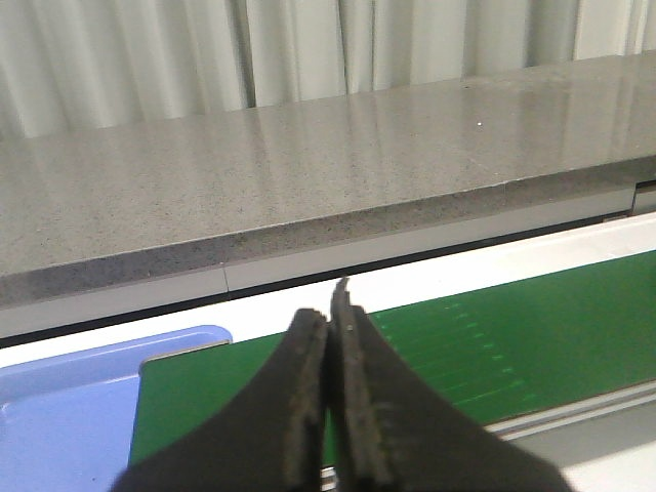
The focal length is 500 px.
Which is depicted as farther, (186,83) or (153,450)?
(186,83)

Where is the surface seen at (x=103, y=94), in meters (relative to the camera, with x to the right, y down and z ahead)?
(-0.486, -0.276, 1.090)

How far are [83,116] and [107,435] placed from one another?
2.750ft

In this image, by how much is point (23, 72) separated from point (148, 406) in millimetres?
905

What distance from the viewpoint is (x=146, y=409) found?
40.3 centimetres

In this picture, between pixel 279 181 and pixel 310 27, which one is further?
pixel 310 27

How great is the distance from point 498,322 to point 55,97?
1.02m

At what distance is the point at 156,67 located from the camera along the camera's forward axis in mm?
1088

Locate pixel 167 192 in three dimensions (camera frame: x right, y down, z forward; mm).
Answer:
(-237, -46, 741)

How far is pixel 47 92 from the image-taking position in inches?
41.84

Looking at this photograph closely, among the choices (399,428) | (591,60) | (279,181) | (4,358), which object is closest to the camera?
(399,428)

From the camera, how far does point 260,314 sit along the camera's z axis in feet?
1.99

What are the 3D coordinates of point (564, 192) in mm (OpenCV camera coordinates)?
(317, -42, 681)

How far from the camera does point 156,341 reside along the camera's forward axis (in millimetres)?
533

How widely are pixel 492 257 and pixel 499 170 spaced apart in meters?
0.12

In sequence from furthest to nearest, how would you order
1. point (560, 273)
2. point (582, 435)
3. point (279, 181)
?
point (279, 181) → point (560, 273) → point (582, 435)

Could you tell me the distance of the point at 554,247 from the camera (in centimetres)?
67.0

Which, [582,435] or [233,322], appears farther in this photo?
[233,322]

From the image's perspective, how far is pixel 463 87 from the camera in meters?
1.14

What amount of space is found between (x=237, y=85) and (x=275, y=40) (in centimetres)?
13.2

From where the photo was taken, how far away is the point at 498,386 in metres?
0.39

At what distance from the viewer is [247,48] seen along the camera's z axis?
1.13 metres

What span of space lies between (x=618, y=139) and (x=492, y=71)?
58.0 centimetres
